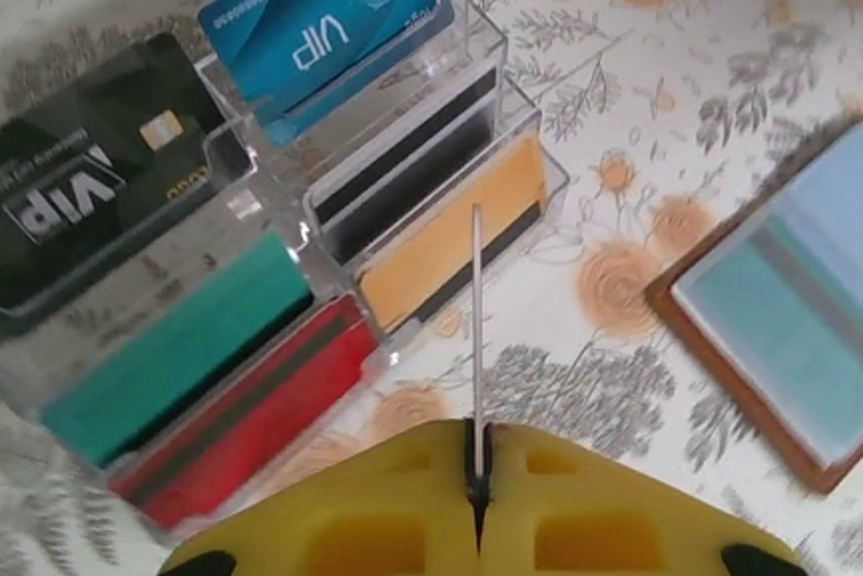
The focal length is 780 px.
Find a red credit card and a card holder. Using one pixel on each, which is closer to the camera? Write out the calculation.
Red credit card: at (188, 473), depth ≈ 24.9 cm
Card holder: at (826, 389), depth ≈ 31.7 cm
Comparison: 24.9 < 31.7
Closer: red credit card
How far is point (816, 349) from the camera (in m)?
0.32
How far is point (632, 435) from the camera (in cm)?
31.0
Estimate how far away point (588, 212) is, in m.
0.35
